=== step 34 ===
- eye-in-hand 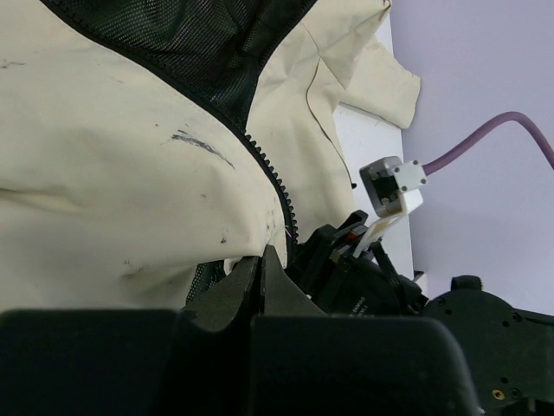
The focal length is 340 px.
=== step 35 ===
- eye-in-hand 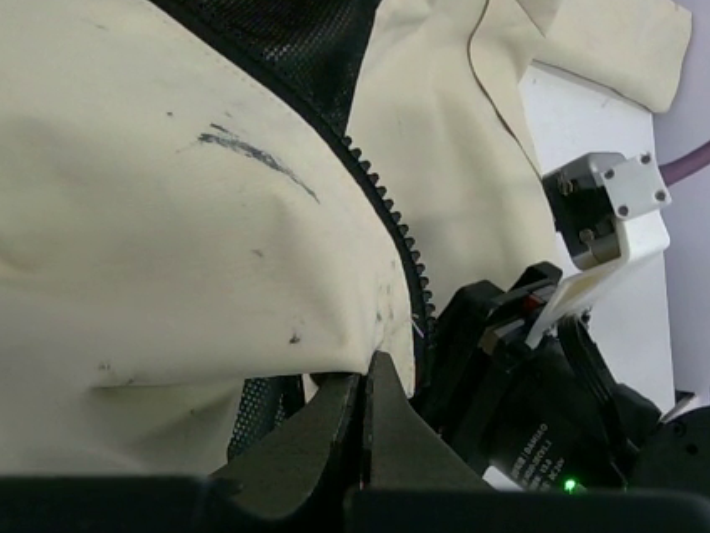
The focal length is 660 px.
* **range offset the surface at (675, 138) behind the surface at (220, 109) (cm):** 57.3
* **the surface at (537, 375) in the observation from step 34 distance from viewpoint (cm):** 15.7
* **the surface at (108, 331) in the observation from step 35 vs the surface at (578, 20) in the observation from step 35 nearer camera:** surface at (108, 331) in the observation from step 35
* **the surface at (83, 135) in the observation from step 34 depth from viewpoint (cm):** 13.6
